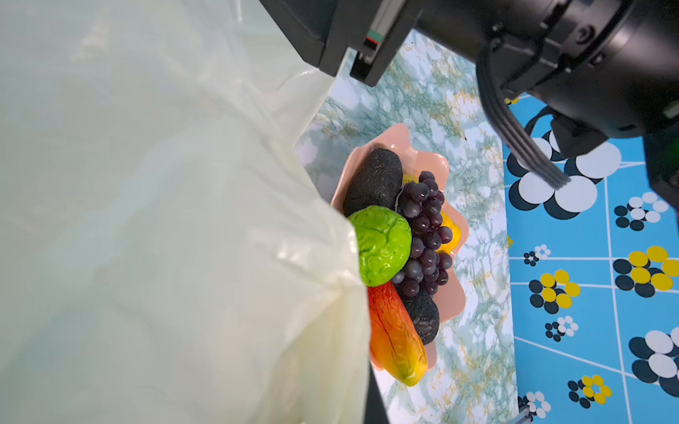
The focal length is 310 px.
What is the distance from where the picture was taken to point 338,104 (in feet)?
1.231

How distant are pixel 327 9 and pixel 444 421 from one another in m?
0.535

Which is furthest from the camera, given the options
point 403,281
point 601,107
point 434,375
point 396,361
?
point 434,375

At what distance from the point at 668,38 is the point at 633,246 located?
2.266ft

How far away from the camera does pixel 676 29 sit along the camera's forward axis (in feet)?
0.298

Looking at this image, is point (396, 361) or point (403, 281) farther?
point (403, 281)

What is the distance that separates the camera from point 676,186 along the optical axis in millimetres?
106

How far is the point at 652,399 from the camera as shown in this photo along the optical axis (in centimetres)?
55.4

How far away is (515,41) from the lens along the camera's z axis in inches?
3.85

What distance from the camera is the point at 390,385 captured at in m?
0.403

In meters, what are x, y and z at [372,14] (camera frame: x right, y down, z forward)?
(0.012, -0.065, 0.103)

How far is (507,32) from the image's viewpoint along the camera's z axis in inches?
3.88

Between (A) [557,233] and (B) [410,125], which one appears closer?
(B) [410,125]

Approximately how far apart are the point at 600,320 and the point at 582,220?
0.619ft

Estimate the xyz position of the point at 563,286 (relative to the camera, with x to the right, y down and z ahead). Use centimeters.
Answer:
(48.5, 14.8, 66.4)

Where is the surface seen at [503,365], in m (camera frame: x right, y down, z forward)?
(0.327, 0.283, 0.628)

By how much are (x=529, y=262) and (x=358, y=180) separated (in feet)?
1.953

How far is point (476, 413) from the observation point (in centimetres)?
53.8

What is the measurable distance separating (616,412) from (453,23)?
79.4 centimetres

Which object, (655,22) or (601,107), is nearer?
(655,22)

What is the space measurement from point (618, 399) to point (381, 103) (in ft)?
2.223

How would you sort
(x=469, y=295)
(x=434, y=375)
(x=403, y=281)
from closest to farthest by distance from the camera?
(x=403, y=281) → (x=434, y=375) → (x=469, y=295)

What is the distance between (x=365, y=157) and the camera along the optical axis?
1.106 ft
